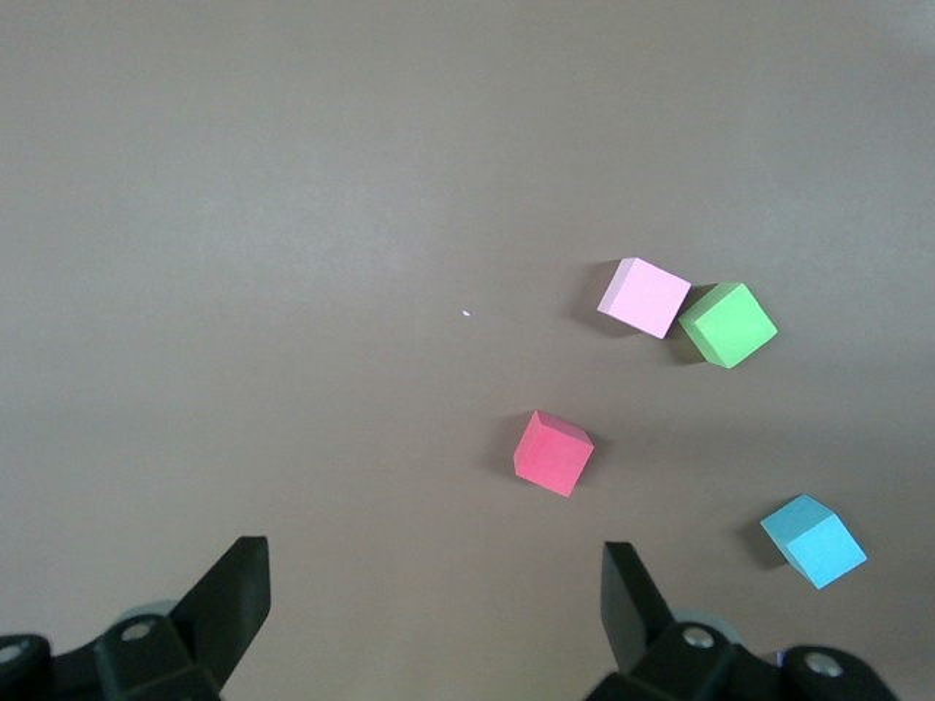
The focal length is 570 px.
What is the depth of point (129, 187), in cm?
61.5
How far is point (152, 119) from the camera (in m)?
0.605
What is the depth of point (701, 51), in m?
0.576
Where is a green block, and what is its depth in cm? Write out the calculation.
Position in the image: (728, 324)
Edge pixels: (705, 295), (749, 353)
Size in pixels = √((749 − 705)² + (353 − 295)²) = 73 px
True size ≈ 7.2 cm
Distance from the camera = focal length × true size / size in pixels = 570 × 7.2 / 73 = 56.2 cm
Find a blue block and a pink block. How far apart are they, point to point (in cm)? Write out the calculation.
Blue block: at (810, 533), depth ≈ 57.4 cm
Pink block: at (552, 451), depth ≈ 56.9 cm
Gap across the image ≈ 27.8 cm
Depth gap = 57.4 − 56.9 = 0.5 cm
Distance = √(gap across the image² + depth gap²) = √(27.8² + 0.5²) = 27.8 cm
